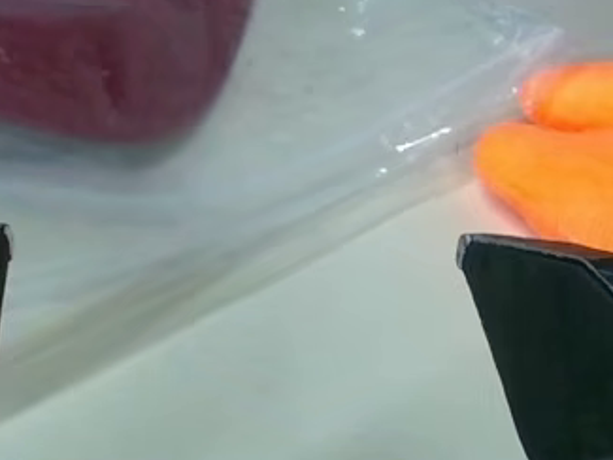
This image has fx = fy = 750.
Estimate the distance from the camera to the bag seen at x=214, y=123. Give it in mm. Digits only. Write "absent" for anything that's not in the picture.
254
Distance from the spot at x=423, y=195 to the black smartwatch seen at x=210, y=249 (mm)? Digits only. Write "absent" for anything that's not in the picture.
absent
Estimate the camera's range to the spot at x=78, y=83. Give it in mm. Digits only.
224
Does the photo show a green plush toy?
Nope
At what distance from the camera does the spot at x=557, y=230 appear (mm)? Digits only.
229
